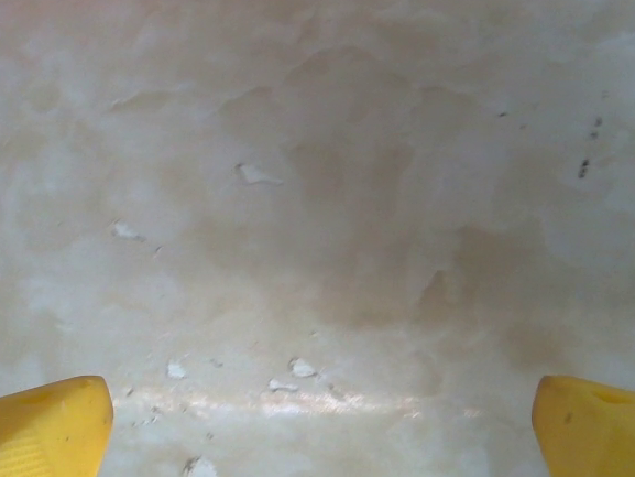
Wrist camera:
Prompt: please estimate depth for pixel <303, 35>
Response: 5.8 in

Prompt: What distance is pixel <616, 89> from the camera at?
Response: 5.7 in

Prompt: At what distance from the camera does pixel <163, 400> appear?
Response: 6.4 in

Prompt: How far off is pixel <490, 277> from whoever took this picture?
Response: 6.0 in

